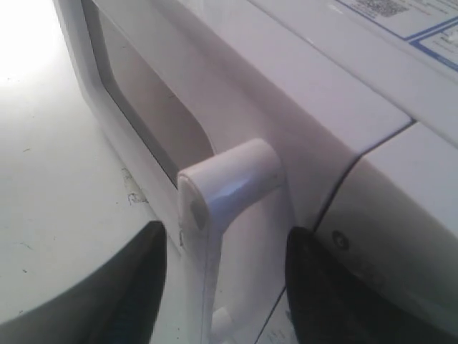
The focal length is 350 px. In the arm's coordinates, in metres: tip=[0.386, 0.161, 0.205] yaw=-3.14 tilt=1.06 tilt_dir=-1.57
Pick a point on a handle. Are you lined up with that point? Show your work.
Handle: pixel (253, 173)
Where the gripper would land, going straight down: below the picture
Offset right in the picture ≈ 0.007 m
Offset up in the picture ≈ 0.010 m
Picture right, in the arm's axes = (cos(yaw), sin(yaw)) = (cos(-3.14), sin(-3.14)) = (-1.000, -0.002)
Picture up, in the arm's axes = (-sin(yaw), cos(yaw)) = (0.002, -1.000)
Move = offset right × picture right + offset up × picture up = 0.007 × (-1.000, -0.002) + 0.010 × (0.002, -1.000) = (-0.007, -0.010) m
Goal = tip + move = (0.386, 0.161) + (-0.007, -0.010) = (0.379, 0.151) m
Distance to move = √((-0.007)² + (-0.010)²) = 0.012 m
Lined up (within 0.02 m)? 0.012 < 0.02, so yes
